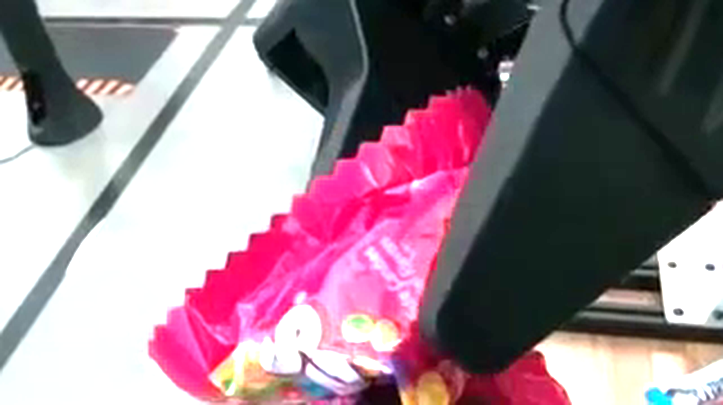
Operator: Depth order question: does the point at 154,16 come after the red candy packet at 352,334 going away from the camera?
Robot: yep
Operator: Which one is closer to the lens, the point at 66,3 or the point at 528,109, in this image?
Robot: The point at 528,109, it seems.
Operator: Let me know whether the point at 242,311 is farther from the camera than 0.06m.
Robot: yep
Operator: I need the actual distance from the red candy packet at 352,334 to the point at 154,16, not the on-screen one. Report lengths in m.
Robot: They're about 3.31m apart.
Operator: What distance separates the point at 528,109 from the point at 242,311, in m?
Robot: I'd say 0.05m.
